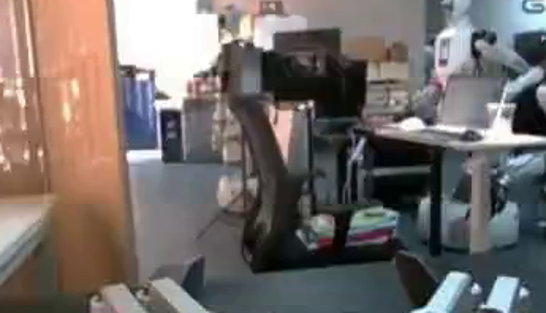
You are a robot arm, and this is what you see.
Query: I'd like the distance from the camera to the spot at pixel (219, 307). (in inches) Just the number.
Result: 22.3
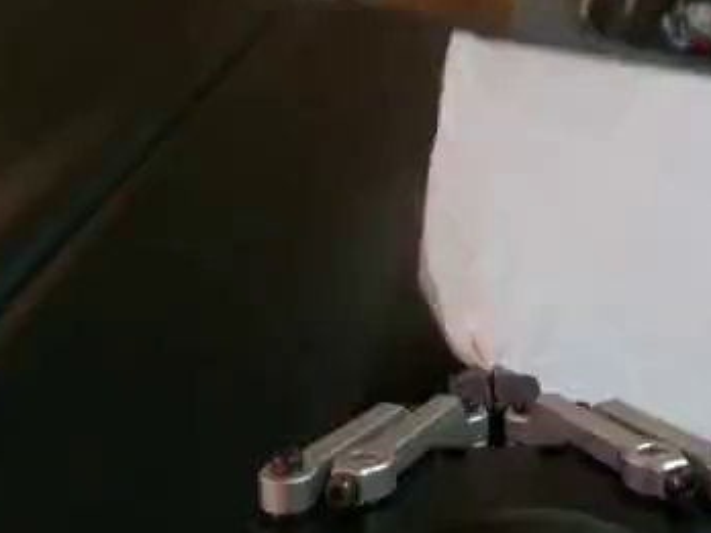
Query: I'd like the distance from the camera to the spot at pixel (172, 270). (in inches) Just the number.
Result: 13.6
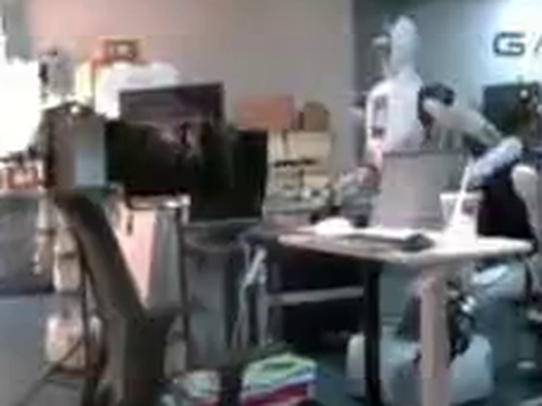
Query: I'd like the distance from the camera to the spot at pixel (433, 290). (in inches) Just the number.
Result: 75.9
